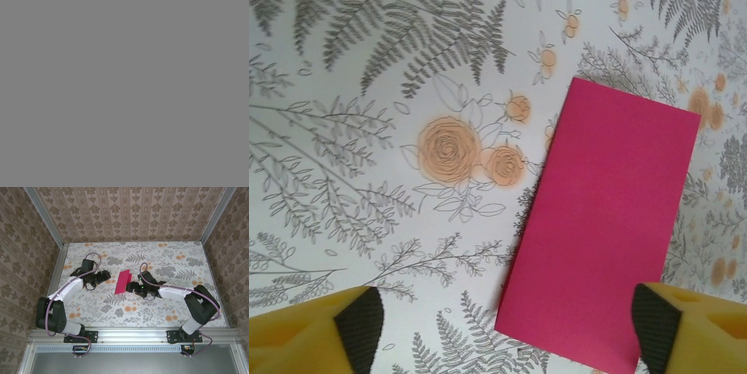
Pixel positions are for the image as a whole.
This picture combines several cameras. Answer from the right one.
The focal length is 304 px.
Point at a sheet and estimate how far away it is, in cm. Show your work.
Pixel: (606, 226)
Edges: (560, 355), (640, 97)
Size in pixels = √((640 - 560)² + (355 - 97)²) = 270 px
Physical size ≈ 18.7 cm
Depth = focal length · physical size / size in pixels = 304 · 18.7 / 270 = 21.1 cm
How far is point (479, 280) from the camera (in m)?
0.204
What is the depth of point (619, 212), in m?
0.208
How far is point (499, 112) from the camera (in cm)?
19.8
